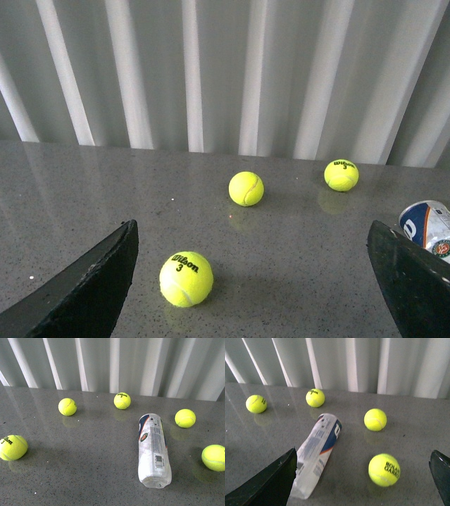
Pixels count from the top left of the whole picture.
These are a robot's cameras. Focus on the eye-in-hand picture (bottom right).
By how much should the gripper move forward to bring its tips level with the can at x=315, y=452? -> 19.3 cm
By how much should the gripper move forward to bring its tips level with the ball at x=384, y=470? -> 14.0 cm
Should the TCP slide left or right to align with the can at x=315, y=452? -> left
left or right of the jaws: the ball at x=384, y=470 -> right
